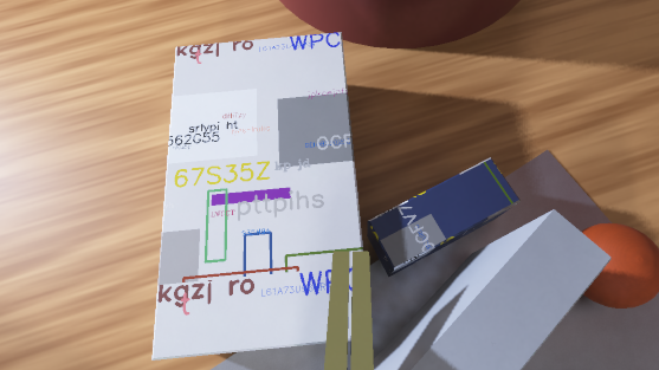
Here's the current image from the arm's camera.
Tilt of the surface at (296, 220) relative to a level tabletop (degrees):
0
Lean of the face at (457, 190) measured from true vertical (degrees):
90
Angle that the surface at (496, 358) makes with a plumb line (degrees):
90
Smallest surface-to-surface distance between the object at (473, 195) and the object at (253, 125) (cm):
0.3
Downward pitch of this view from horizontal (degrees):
71
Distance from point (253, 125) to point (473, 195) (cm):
10.8
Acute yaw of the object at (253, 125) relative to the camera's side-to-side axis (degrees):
86
